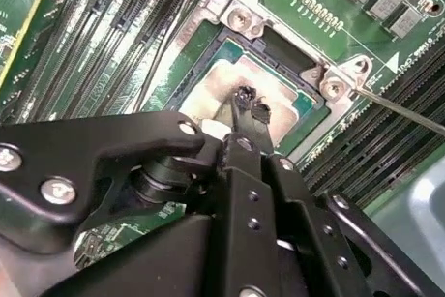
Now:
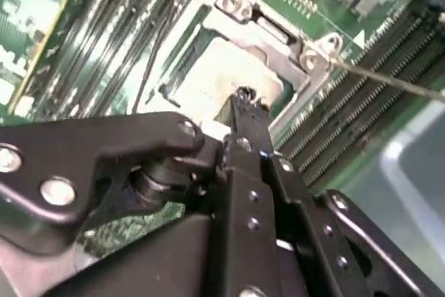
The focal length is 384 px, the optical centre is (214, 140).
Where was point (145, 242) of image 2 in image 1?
on the gripper
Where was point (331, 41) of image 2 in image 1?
[358, 64]
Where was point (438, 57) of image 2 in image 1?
out of view
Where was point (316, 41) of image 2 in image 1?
[341, 64]
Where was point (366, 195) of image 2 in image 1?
hidden
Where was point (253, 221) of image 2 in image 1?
on the gripper
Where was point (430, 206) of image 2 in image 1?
out of view
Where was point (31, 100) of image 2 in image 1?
out of view
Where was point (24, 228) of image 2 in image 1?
on the gripper
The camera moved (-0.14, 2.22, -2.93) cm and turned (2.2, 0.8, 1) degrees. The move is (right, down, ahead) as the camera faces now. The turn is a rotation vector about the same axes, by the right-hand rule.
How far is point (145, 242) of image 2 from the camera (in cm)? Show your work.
Match in image 1: it moves with the camera, so can't triangulate
Depth ≈ 7.4 cm
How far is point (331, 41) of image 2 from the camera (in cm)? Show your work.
Match in image 1: (358, 64)
Lens distortion: small
With the camera's turn undone = (358, 64) rotated by (-2.2, -0.8, -1) degrees = (350, 77)
Disparity in y = 77 - 41 = 36 px
Pixels from centre = 77 - 140 = -63 px
Depth = (focal length · move down - pixels from centre · move ahead) / disparity = (384 · 2.22 - (-63) · (-2.93)) / 36 = (852.48 - 184.59) / 36 = 667.89 / 36 = 18.6 cm
